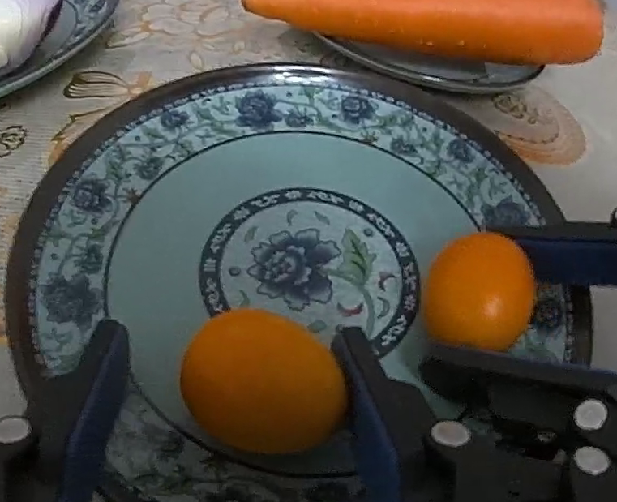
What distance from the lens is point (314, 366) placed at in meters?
0.103

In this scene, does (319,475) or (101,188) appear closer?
(319,475)

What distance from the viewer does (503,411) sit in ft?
0.344

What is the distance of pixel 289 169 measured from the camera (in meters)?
0.175

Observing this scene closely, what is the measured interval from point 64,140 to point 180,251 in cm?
8.0

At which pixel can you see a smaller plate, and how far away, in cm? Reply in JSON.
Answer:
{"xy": [434, 65], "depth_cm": 22.8}

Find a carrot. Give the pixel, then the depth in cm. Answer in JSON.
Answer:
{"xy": [426, 18], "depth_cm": 19.6}

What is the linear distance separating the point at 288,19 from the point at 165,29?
8.0cm

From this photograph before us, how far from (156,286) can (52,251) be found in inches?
1.31

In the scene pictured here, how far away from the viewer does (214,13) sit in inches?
10.06

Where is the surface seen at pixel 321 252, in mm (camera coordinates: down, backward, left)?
(1, -156, -4)

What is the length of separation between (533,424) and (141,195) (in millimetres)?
135

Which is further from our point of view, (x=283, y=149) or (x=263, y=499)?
(x=283, y=149)

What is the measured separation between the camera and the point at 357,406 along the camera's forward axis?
0.098 m

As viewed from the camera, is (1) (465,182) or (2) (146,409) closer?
(2) (146,409)

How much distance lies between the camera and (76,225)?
0.465ft

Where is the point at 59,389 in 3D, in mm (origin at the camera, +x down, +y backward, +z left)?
(27, -83, 46)

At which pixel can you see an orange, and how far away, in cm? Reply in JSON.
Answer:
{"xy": [262, 381], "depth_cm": 9.9}

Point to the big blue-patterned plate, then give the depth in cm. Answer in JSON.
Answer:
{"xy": [167, 174], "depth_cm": 16.6}

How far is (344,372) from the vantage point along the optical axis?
107mm

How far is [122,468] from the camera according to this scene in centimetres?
10.0
